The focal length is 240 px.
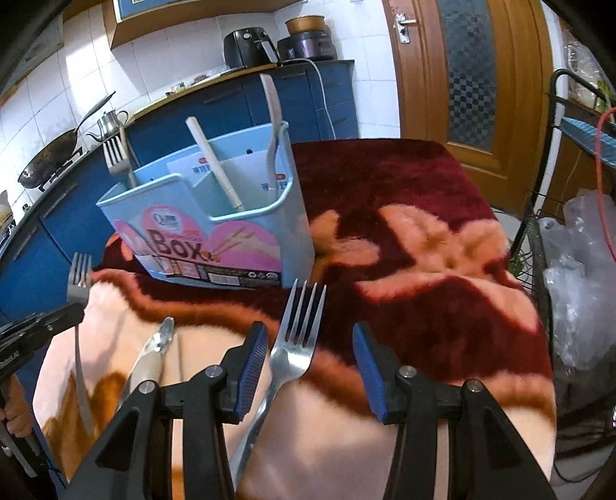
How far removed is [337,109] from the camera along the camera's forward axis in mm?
1100

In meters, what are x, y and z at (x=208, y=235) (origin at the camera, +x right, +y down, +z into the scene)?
(-0.067, -0.021, 0.145)

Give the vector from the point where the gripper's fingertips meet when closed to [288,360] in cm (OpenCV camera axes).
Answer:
(-1.4, 2.0, 0.6)

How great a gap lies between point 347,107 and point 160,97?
1046 mm

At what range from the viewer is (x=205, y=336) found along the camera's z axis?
0.158 meters

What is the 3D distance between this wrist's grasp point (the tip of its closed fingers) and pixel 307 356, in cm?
1.8

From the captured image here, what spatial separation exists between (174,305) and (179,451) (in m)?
0.125

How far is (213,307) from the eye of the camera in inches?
6.92

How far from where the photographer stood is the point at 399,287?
0.495 feet

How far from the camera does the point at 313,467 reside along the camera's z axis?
0.090 meters

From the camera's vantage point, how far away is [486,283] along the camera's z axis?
13.7cm

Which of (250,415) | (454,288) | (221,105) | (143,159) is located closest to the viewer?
(250,415)

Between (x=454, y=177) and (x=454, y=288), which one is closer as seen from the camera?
(x=454, y=288)

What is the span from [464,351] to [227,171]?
0.210 metres

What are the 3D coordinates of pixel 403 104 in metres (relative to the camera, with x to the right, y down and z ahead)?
(0.497, -0.852, 0.950)

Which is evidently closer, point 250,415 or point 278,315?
point 250,415

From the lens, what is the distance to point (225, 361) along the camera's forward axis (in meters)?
0.085

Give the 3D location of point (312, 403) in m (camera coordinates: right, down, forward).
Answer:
(0.002, 0.075, 0.115)

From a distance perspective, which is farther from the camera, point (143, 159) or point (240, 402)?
point (143, 159)

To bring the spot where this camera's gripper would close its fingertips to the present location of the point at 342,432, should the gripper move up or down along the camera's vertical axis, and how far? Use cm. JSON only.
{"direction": "down", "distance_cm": 5.0}

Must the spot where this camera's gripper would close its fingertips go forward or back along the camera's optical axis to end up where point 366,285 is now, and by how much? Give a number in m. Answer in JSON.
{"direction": "forward", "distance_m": 0.028}

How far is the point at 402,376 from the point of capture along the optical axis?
0.239ft

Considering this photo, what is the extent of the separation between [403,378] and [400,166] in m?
0.279

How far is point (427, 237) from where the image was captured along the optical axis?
0.184 m

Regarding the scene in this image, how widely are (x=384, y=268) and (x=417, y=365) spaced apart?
91mm

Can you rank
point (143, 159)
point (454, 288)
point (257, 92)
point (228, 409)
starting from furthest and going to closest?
point (257, 92) → point (143, 159) → point (454, 288) → point (228, 409)

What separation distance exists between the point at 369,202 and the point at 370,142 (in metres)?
0.198
